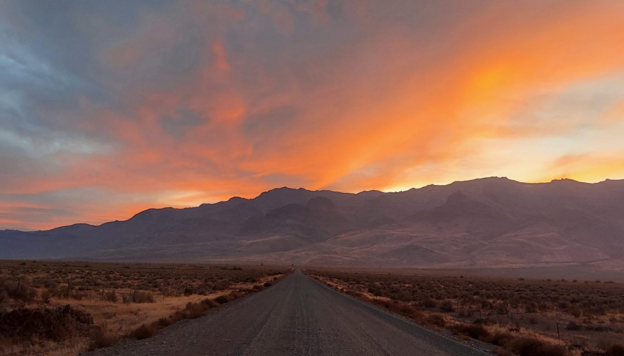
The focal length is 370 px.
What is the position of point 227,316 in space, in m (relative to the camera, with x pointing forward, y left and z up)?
(18.05, 4.06, -6.68)

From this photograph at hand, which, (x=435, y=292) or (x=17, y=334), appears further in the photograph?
(x=435, y=292)

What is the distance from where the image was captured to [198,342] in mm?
11945

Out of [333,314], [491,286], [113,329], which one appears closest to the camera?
[113,329]

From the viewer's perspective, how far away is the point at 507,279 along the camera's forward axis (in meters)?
71.1

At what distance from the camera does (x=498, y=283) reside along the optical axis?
53406 millimetres

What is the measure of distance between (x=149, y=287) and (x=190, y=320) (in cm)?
2139

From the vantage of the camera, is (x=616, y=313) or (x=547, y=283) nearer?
(x=616, y=313)

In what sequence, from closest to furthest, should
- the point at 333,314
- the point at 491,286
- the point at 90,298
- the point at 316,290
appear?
the point at 333,314, the point at 90,298, the point at 316,290, the point at 491,286

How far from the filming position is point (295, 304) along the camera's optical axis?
2403 cm

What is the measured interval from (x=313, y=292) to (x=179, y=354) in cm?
2506

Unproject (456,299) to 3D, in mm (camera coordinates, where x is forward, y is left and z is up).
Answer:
(32438, -12579, -10582)

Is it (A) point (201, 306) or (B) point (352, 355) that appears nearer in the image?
(B) point (352, 355)

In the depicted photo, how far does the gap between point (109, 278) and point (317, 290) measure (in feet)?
81.3

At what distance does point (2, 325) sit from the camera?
39.8 feet

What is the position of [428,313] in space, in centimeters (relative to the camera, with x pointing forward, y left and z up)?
(2433, -762, -879)

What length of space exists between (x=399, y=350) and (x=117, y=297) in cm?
2023

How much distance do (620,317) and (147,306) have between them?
90.8ft

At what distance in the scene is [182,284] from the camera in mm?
40031

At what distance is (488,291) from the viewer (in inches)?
1564

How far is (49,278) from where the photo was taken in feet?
122

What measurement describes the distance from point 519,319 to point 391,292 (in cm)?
1706

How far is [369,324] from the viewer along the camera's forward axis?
54.0 ft
